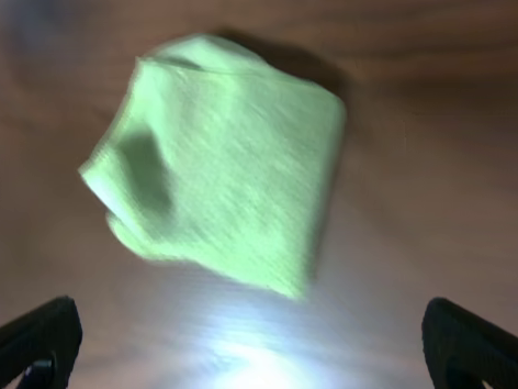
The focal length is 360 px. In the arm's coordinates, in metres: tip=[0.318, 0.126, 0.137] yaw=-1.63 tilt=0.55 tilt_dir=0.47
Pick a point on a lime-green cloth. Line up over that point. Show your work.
Lime-green cloth: pixel (206, 169)
Where the gripper would land: (310, 259)
Error right in the image ≈ -0.062 m
Error up in the image ≈ 0.055 m
Image right, in the arm's axes = (cos(yaw), sin(yaw)) = (cos(-1.63), sin(-1.63)) = (-0.059, -0.998)
Image up, in the arm's axes = (-sin(yaw), cos(yaw)) = (0.998, -0.059)
Move = error right * image right + error up * image up = -0.062 * (-0.059, -0.998) + 0.055 * (0.998, -0.059) = (0.059, 0.059) m
Target = tip + move = (0.318, 0.126) + (0.059, 0.059) = (0.377, 0.185) m
Length of the move = sqrt(0.059^2 + 0.059^2) = 0.083 m
Lined up already (within 0.02 m)? 0.083 >= 0.02, so no
